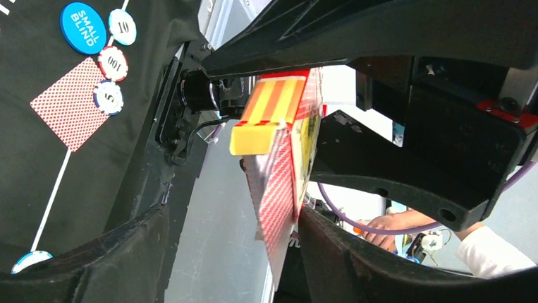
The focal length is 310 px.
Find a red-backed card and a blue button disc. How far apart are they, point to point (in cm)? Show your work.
Red-backed card: at (64, 106), depth ≈ 30.9 cm
Blue button disc: at (80, 21), depth ≈ 31.5 cm
Offset in the image plane ≈ 9.1 cm
Depth offset = 31.5 - 30.9 = 0.6 cm
Straight-line distance = √(offset in the image plane² + depth offset²) = √(9.1² + 0.6²) = 9.1 cm
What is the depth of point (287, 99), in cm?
11.5
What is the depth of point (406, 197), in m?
0.156
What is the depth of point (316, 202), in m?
1.050
